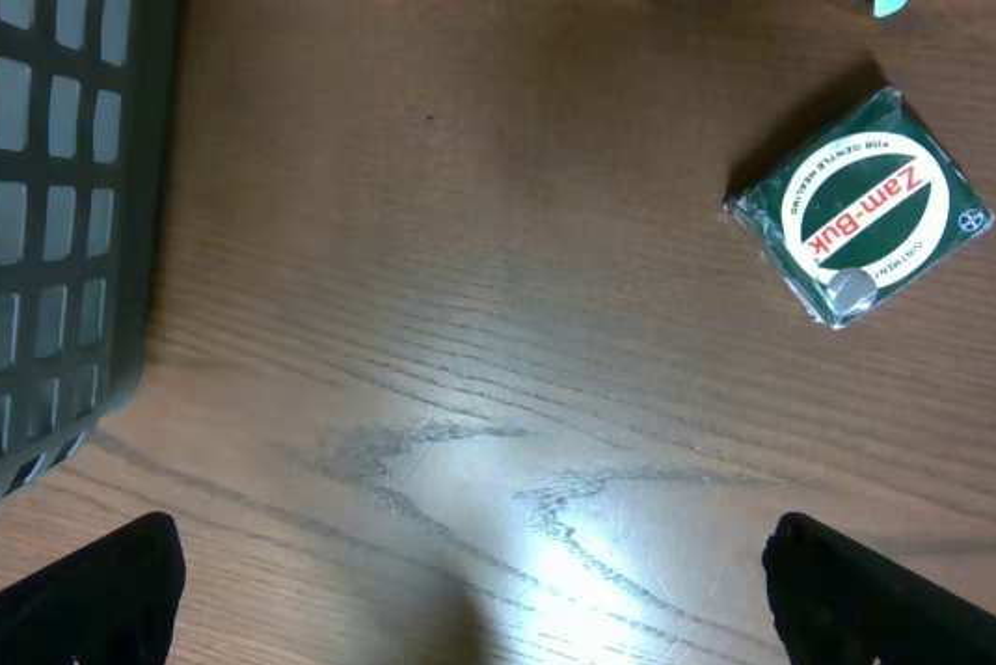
**Question:** What move do the gripper fingers need, in their own frame, to reach the green round-label Zam-Buk tin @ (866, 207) (meters)?
**Answer:** right: 0.143, up: 0.019, forward: 0.143

